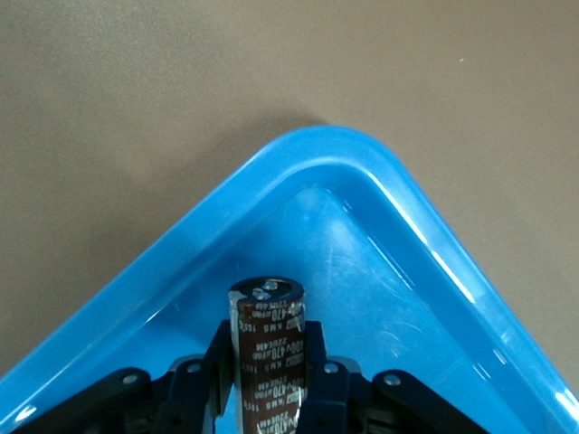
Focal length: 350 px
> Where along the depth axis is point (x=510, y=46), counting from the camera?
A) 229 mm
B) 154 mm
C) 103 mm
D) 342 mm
B)
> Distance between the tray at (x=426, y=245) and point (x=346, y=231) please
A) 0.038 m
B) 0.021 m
A)
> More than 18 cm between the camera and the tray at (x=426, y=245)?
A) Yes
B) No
B)
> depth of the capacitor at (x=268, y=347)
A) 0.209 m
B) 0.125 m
B)
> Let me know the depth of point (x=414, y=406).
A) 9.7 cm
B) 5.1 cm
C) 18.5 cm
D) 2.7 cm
A)
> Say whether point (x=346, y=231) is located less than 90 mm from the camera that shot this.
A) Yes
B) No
B)
